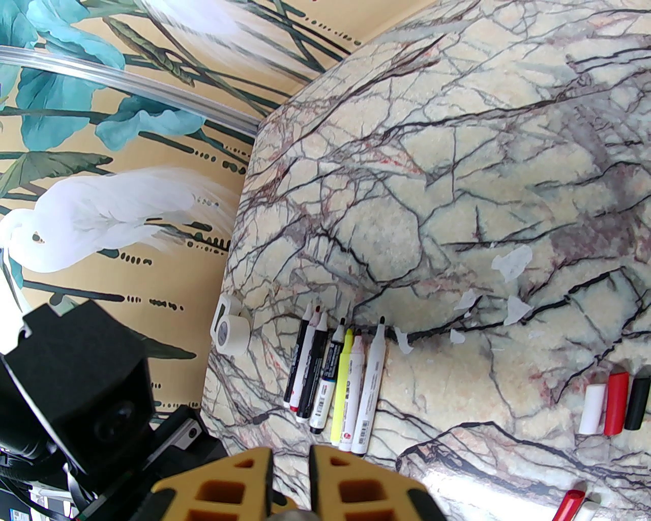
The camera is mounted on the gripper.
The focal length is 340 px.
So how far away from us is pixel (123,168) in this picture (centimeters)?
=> 68 centimeters
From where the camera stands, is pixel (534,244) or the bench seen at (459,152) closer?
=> Pixel (534,244)
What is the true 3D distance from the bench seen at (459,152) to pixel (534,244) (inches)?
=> 5 inches
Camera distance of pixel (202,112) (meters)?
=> 0.77 meters
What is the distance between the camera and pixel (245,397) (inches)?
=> 20 inches
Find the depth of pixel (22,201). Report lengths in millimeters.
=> 551 millimeters
